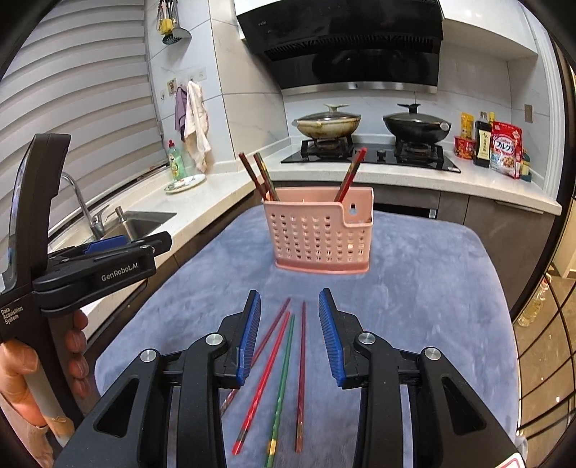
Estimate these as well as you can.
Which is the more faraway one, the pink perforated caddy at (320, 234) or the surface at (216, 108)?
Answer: the surface at (216, 108)
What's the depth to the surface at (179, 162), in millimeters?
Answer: about 989 mm
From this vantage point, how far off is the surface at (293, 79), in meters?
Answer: about 1.011 m
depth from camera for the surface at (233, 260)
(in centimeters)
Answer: about 48.9 cm
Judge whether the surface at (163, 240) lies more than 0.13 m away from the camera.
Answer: yes
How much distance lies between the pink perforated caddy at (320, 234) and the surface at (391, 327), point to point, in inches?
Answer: about 7.5 in
